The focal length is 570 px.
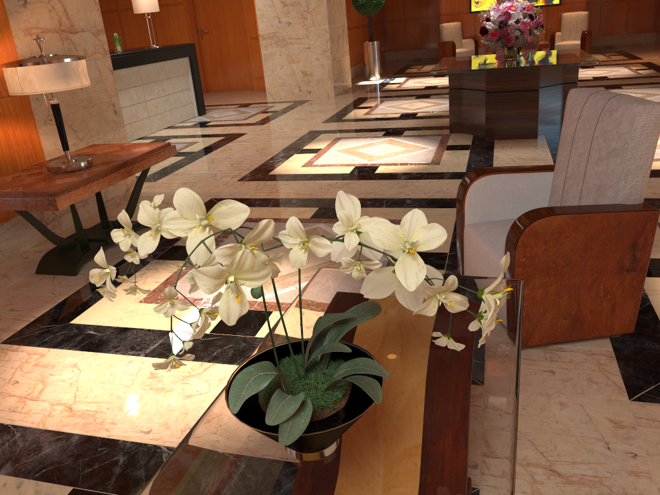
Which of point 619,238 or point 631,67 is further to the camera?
point 631,67

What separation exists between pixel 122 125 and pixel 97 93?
40 centimetres

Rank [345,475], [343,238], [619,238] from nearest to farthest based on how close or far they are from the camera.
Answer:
1. [343,238]
2. [345,475]
3. [619,238]

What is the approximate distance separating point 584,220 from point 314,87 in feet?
28.2

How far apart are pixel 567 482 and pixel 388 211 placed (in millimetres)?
2597

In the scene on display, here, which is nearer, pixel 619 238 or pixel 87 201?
pixel 619 238

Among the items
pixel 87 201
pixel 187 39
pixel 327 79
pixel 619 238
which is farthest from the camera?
pixel 187 39

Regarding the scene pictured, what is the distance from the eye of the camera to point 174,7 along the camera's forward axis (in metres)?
11.8

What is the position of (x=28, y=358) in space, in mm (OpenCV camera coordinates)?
(-1404, 620, 2656)

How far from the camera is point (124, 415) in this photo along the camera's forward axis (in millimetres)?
2191

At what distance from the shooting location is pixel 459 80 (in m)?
6.23

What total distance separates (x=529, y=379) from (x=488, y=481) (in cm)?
116

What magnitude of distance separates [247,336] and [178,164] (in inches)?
155

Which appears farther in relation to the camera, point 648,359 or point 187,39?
point 187,39

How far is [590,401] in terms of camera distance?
2033 millimetres

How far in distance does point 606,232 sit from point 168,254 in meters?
2.62

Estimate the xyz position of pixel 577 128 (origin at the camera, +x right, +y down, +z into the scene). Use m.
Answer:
(1.07, -0.42, 2.47)

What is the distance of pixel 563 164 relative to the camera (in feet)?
8.45

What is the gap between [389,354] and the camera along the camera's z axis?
5.08 ft

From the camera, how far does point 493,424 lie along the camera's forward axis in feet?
4.13

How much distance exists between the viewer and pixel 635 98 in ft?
7.20

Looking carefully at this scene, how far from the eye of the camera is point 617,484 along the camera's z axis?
1682 mm

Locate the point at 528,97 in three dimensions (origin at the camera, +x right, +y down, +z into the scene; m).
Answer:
(1.99, -1.27, 5.73)
